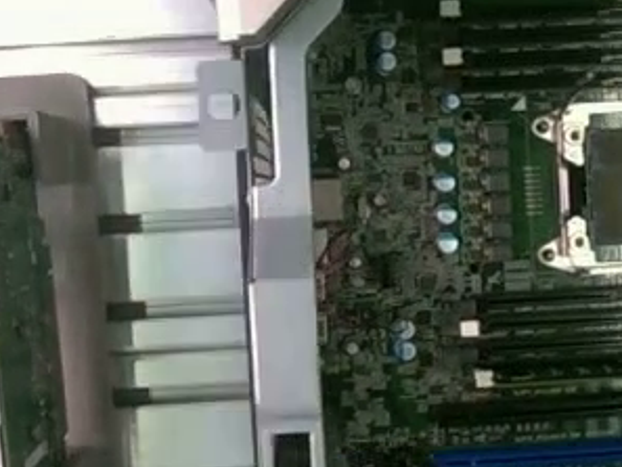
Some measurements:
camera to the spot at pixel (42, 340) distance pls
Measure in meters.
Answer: 0.341
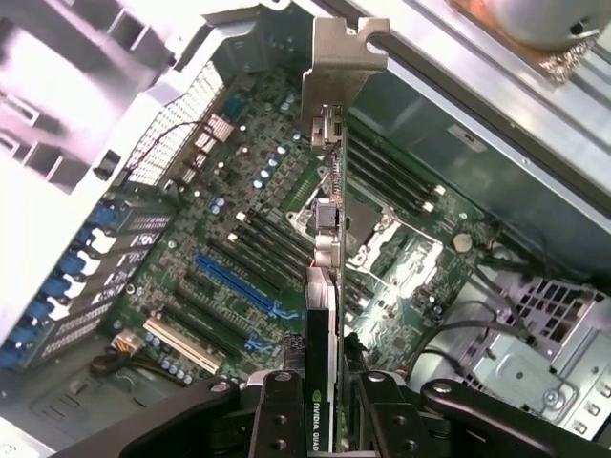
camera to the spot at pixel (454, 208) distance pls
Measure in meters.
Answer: 0.386
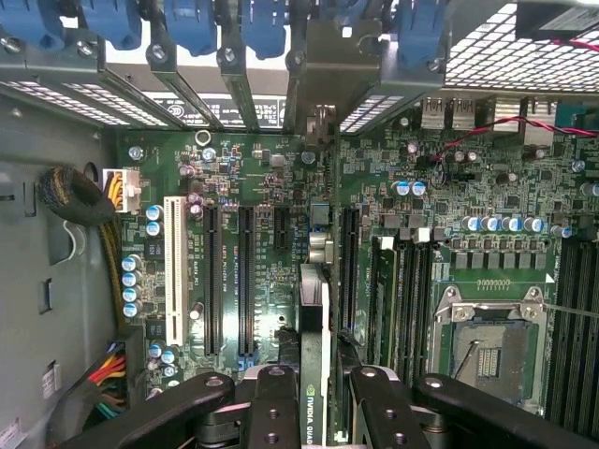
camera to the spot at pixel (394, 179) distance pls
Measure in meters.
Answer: 0.223
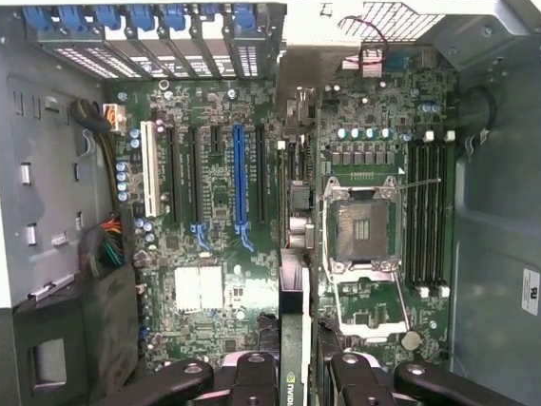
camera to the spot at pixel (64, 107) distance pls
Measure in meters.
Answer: 0.281
